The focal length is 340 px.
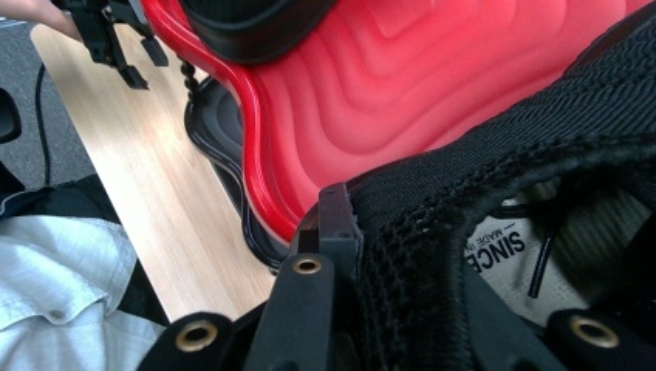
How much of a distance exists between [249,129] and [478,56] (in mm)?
155

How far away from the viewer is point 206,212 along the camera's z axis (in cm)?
51.0

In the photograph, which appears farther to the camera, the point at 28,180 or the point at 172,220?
the point at 28,180

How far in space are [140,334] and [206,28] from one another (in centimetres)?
48.6

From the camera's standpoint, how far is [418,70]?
218 millimetres

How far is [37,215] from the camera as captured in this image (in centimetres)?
52.0

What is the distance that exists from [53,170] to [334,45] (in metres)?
1.20

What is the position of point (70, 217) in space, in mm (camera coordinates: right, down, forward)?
(-400, 49, 519)

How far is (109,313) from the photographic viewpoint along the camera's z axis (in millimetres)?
470

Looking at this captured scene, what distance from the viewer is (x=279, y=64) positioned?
0.23m

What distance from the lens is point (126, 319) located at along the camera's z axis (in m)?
0.50

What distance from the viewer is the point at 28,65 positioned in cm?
111.6

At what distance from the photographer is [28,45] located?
1.13 metres

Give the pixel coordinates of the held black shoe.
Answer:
(495, 192)

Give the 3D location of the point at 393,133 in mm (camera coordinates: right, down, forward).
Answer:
(43, -34, 220)

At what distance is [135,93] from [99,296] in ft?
1.01

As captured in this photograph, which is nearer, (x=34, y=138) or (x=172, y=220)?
(x=172, y=220)

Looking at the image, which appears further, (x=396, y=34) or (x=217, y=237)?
(x=217, y=237)
